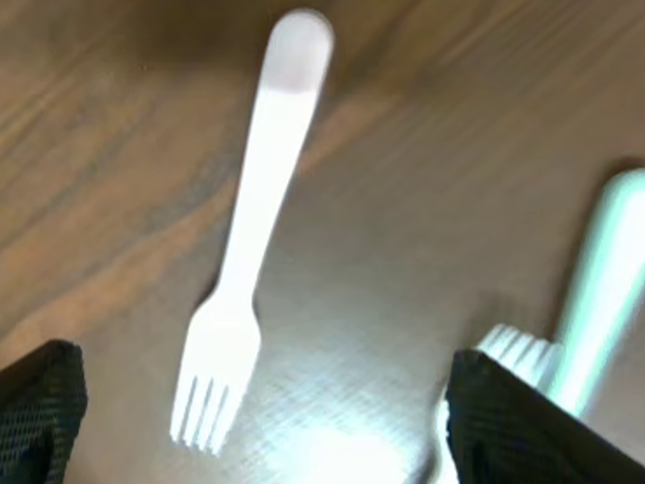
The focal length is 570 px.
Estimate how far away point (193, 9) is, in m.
0.21
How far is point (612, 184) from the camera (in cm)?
19.8
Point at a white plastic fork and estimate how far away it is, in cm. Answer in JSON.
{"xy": [222, 339], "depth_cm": 21.4}
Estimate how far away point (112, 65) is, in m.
0.21
